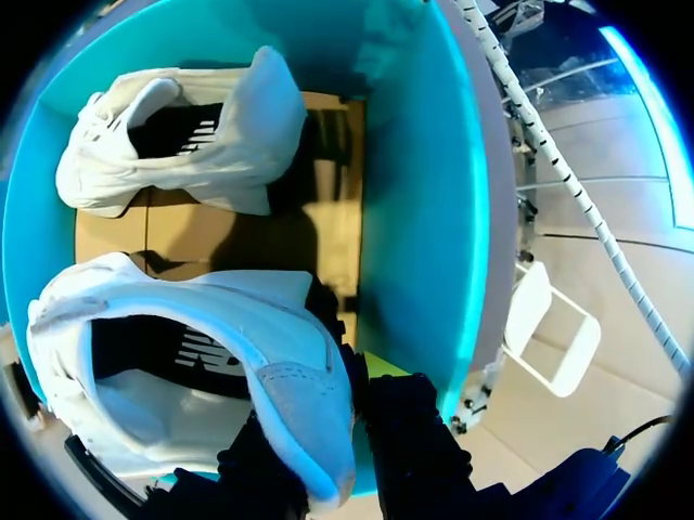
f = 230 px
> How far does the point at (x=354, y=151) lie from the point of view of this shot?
19.2 cm
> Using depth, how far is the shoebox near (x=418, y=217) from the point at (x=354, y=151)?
11.7 cm
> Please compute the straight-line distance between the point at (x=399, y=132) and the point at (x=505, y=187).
22.5 cm
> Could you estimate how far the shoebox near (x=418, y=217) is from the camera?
11.2 cm
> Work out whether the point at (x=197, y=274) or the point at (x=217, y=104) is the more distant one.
The point at (x=197, y=274)
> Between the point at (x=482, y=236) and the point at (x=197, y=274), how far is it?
20.8 cm
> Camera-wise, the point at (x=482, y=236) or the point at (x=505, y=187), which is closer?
The point at (x=482, y=236)
